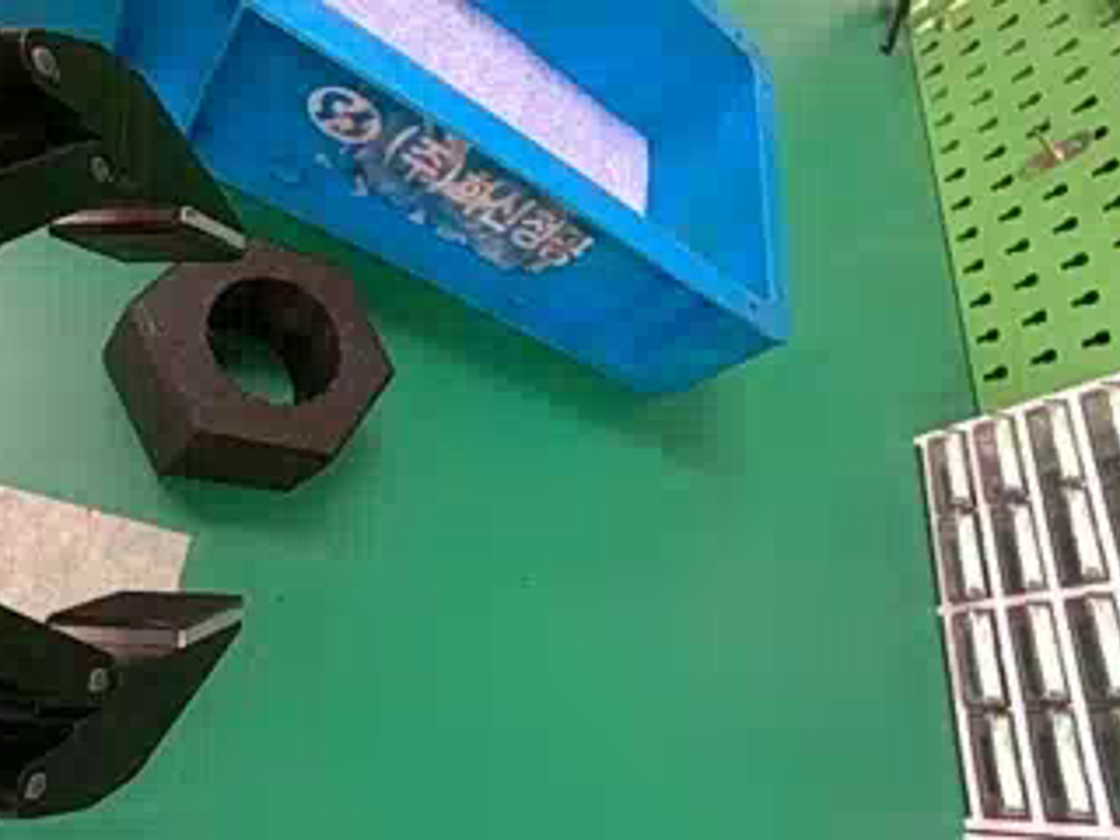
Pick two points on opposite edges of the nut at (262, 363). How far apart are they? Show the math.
Actual span: about 9.4 cm
Endpoints: (133, 425), (364, 316)
Apparent span = sqrt((364 - 133)^2 + (425 - 316)^2) = 255 px
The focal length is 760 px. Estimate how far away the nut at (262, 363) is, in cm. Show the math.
Depth = focal length * actual span / apparent span = 760 * 9.4 / 255 = 28.0 cm
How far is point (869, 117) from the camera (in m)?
0.91
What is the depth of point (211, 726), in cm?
27.1
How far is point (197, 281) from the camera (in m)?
0.27
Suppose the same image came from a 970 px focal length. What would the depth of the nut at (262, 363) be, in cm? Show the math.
Depth = focal length * actual span / apparent span = 970 * 9.4 / 255 = 35.8 cm
